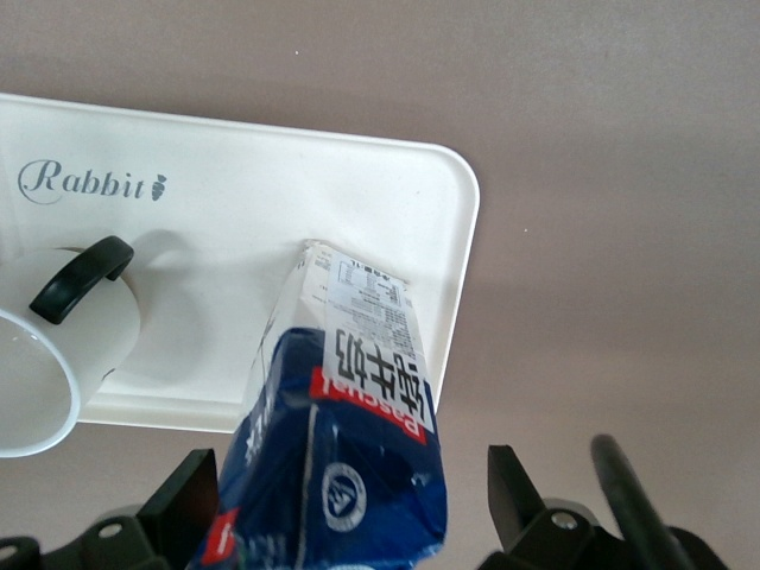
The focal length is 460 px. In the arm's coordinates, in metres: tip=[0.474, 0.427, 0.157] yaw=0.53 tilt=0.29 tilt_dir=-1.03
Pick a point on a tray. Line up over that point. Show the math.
Tray: at (217, 202)
Spot straight below the gripper: (352, 454)
Offset right in the image: about -0.088 m
Offset up in the image: about 0.058 m
Image right, in the arm's axes = (cos(yaw), sin(yaw)) = (cos(0.53), sin(0.53)) = (0.863, 0.506)
Image up, in the arm's axes = (-sin(yaw), cos(yaw)) = (-0.506, 0.863)
Move = offset right * image right + offset up * image up = -0.088 * (0.863, 0.506) + 0.058 * (-0.506, 0.863) = (-0.105, 0.006) m
Goal = tip + move = (0.474, 0.427) + (-0.105, 0.006) = (0.369, 0.433) m
Distance to move = sqrt((-0.105)^2 + 0.006^2) = 0.105 m
Already lined up (within 0.02 m)? 0.105 >= 0.02, so no
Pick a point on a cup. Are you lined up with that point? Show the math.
Cup: at (67, 335)
Spot straight below the gripper: (352, 454)
Offset right in the image: about -0.145 m
Offset up in the image: about 0.010 m
Image right, in the arm's axes = (cos(yaw), sin(yaw)) = (cos(0.53), sin(0.53)) = (0.863, 0.506)
Image up, in the arm's axes = (-sin(yaw), cos(yaw)) = (-0.506, 0.863)
Move = offset right * image right + offset up * image up = -0.145 * (0.863, 0.506) + 0.010 * (-0.506, 0.863) = (-0.130, -0.065) m
Goal = tip + move = (0.474, 0.427) + (-0.130, -0.065) = (0.344, 0.362) m
Distance to move = sqrt((-0.130)^2 + (-0.065)^2) = 0.145 m
Lined up (within 0.02 m)? 0.145 >= 0.02, so no
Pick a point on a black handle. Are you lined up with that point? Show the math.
Black handle: at (107, 258)
Spot straight below the gripper: (352, 454)
Offset right in the image: about -0.133 m
Offset up in the image: about 0.040 m
Image right, in the arm's axes = (cos(yaw), sin(yaw)) = (cos(0.53), sin(0.53)) = (0.863, 0.506)
Image up, in the arm's axes = (-sin(yaw), cos(yaw)) = (-0.506, 0.863)
Move = offset right * image right + offset up * image up = -0.133 * (0.863, 0.506) + 0.040 * (-0.506, 0.863) = (-0.135, -0.033) m
Goal = tip + move = (0.474, 0.427) + (-0.135, -0.033) = (0.339, 0.394) m
Distance to move = sqrt((-0.135)^2 + (-0.033)^2) = 0.139 m
Lined up (within 0.02 m)? 0.139 >= 0.02, so no
